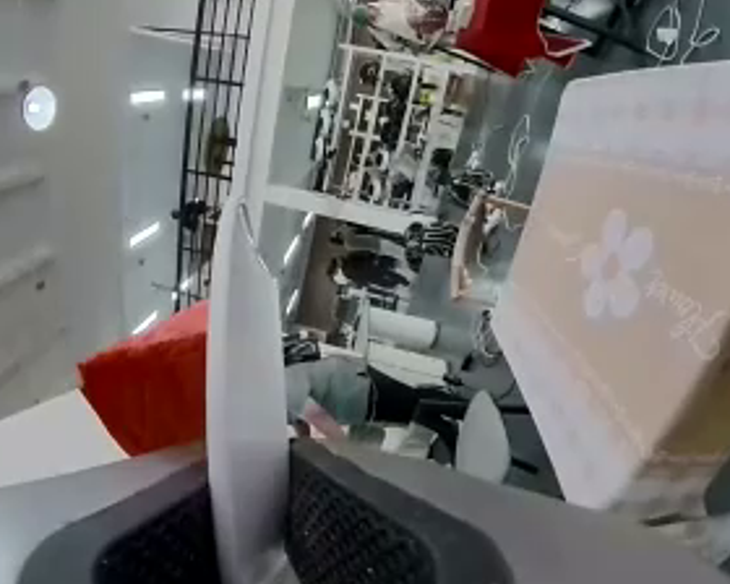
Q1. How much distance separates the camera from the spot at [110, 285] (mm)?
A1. about 6222 millimetres

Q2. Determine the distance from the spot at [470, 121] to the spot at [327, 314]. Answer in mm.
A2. about 6326 millimetres

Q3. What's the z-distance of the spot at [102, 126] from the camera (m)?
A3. about 4.898 metres

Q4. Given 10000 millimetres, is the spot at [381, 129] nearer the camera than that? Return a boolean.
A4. true

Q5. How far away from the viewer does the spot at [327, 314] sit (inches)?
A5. about 386.5 inches

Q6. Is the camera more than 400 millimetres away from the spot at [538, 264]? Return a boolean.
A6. true

